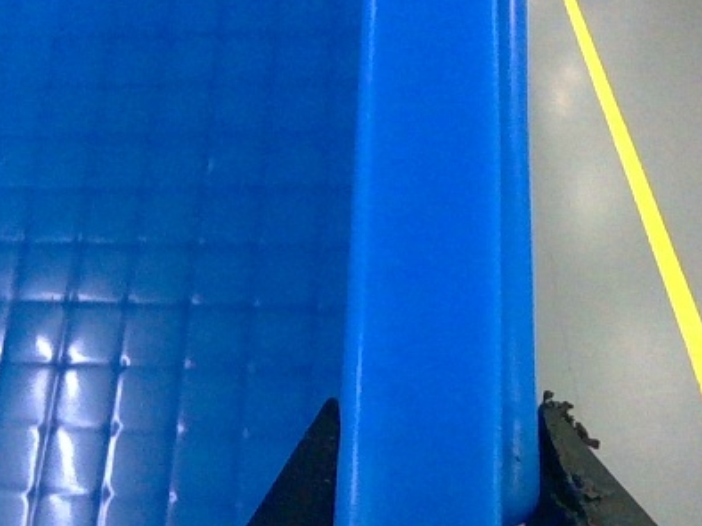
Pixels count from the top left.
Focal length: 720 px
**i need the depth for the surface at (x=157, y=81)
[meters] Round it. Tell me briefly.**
The surface at (x=157, y=81) has a depth from the camera of 0.26 meters.

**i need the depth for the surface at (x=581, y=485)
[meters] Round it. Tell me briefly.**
The surface at (x=581, y=485) has a depth from the camera of 0.08 meters.

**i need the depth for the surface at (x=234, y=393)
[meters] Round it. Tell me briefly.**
The surface at (x=234, y=393) has a depth from the camera of 0.23 meters.

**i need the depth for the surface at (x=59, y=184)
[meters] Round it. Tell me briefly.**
The surface at (x=59, y=184) has a depth from the camera of 0.26 meters.

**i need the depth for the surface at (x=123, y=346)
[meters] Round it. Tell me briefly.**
The surface at (x=123, y=346) has a depth from the camera of 0.24 meters.

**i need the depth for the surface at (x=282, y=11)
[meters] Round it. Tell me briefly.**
The surface at (x=282, y=11) has a depth from the camera of 0.27 meters.

